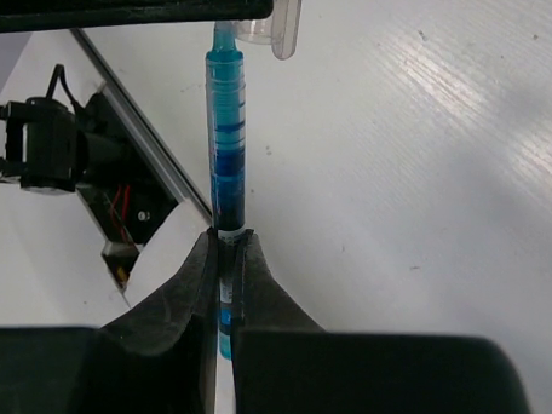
1. What is the distance between the camera and point <479, 21> in millimeters? A rough figure will do. Leave out the unit.
343
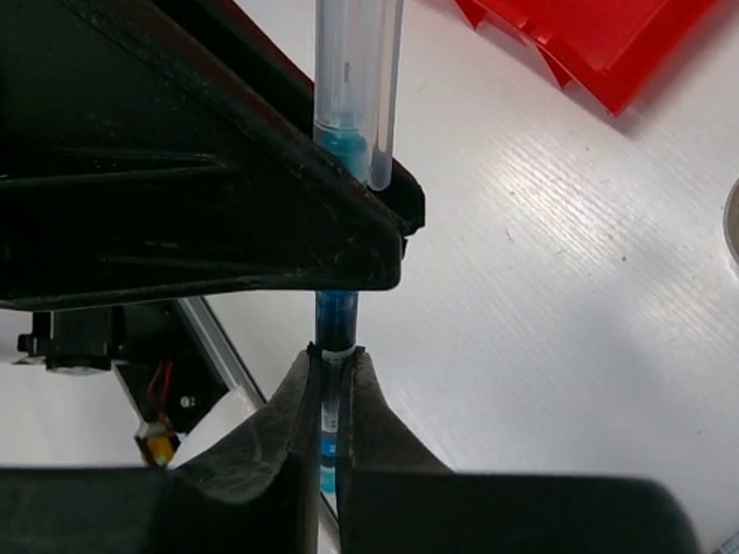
2. What is the distance between the camera and point <18, 440> in millimeters? A rough figure will do. Leave out the unit.
688
